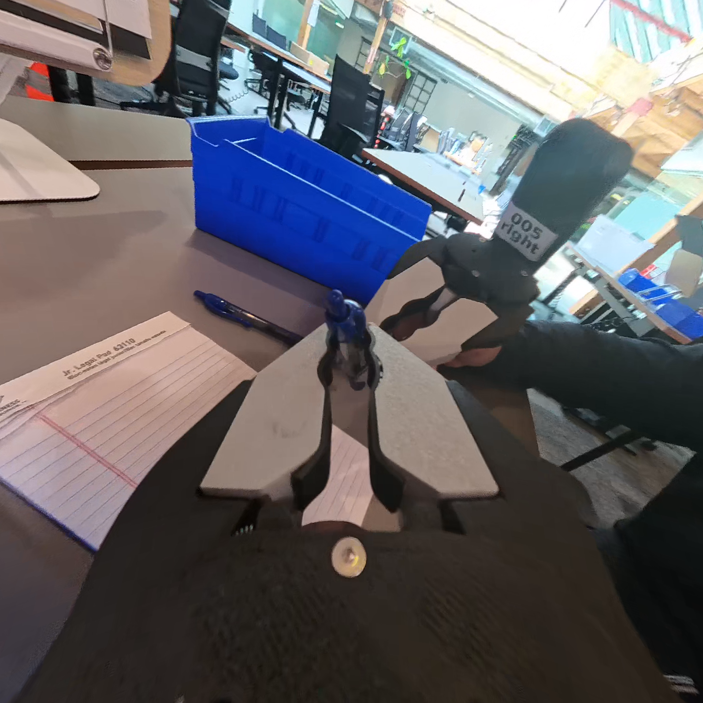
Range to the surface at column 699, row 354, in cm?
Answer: 32.0 cm from the camera.
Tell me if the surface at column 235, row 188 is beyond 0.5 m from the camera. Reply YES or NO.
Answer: NO
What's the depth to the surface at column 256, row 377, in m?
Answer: That's 0.096 m.
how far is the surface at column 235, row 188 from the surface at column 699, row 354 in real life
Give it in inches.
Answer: My estimate is 20.6 in.
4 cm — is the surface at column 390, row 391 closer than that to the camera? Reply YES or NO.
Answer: NO
